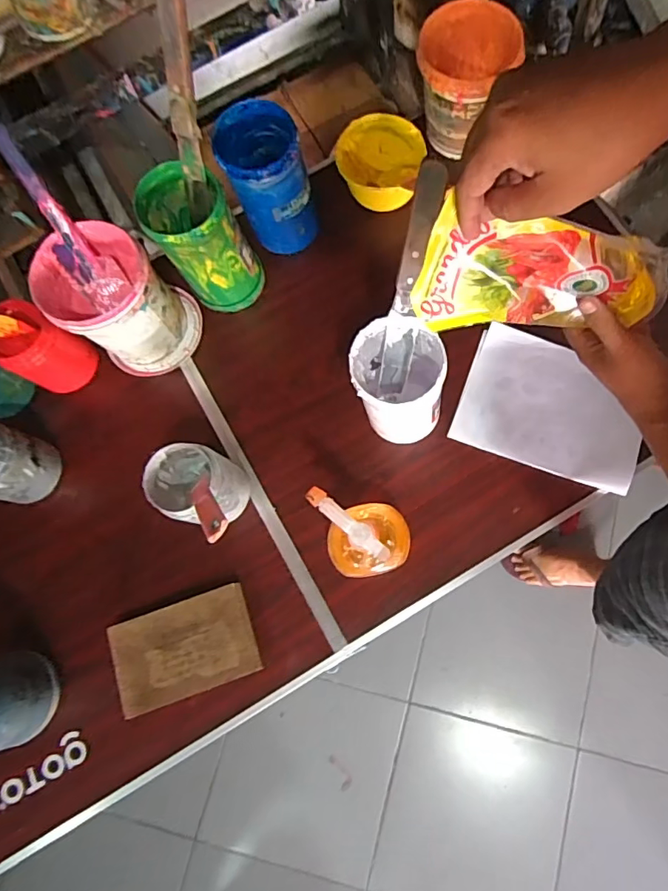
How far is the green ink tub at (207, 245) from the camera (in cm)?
61.7
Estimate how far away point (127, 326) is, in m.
0.555
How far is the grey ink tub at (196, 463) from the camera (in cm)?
58.2
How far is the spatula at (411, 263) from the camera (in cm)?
49.1
